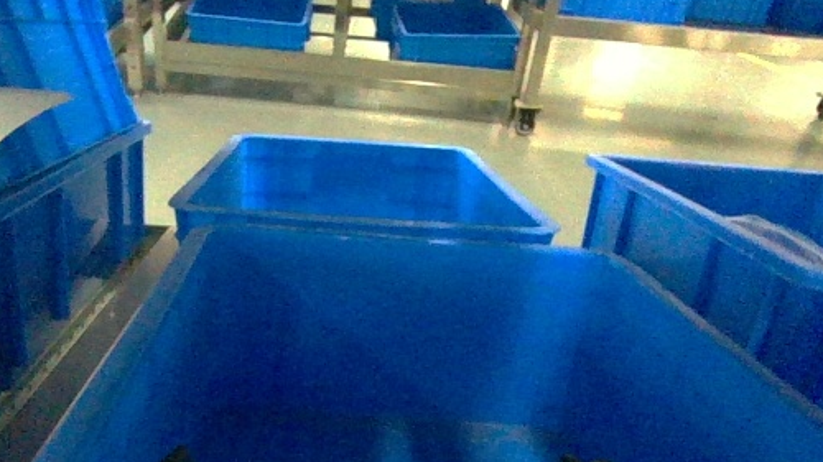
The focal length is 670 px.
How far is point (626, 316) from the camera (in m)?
0.44
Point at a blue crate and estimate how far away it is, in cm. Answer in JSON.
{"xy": [417, 189], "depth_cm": 90.7}
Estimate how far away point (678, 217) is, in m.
0.67
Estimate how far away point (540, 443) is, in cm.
51.9
